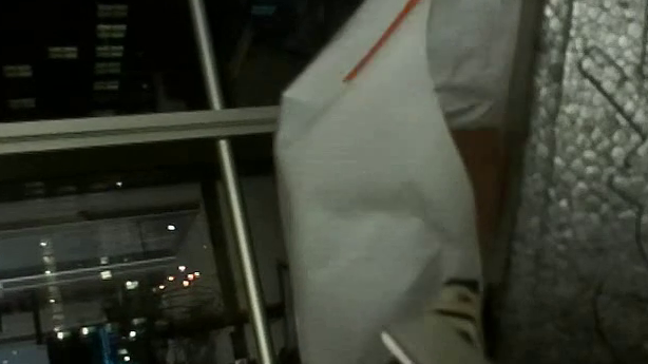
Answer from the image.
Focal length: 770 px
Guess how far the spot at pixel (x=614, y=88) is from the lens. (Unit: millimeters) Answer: In camera coordinates, the spot at pixel (x=614, y=88) has a depth of 122 mm.
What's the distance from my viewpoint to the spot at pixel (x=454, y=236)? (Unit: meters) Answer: The spot at pixel (x=454, y=236) appears at a camera distance of 0.164 m.
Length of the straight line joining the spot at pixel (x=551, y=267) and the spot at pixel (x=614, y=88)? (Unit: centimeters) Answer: Straight-line distance, the spot at pixel (x=551, y=267) to the spot at pixel (x=614, y=88): 3.2 cm.
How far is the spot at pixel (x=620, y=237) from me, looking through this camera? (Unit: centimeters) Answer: The z-distance from the camera to the spot at pixel (x=620, y=237) is 12.3 cm.
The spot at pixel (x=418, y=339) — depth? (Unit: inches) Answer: The camera is separated from the spot at pixel (x=418, y=339) by 4.8 in.
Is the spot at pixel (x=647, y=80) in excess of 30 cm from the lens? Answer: No
